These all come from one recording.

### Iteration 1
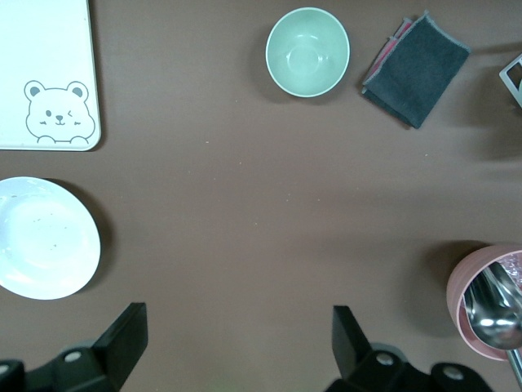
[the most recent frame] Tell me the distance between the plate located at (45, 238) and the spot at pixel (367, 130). 23.7 inches

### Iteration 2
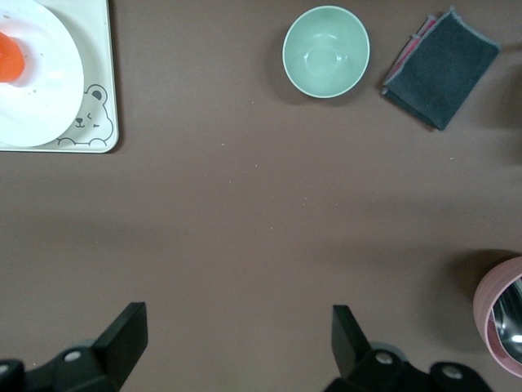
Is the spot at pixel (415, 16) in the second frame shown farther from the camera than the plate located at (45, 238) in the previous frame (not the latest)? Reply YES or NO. NO
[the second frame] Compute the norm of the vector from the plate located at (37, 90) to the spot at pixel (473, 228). 30.3 inches
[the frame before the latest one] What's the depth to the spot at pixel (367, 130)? 20.7 inches
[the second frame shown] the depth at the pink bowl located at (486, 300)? 18.4 inches
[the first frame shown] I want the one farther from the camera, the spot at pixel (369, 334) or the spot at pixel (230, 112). The spot at pixel (369, 334)
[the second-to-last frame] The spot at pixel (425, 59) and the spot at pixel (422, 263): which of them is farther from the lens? The spot at pixel (422, 263)
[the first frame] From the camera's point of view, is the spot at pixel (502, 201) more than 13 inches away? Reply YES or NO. YES
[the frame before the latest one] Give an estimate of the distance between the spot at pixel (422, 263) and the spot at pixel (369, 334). 6.8 inches
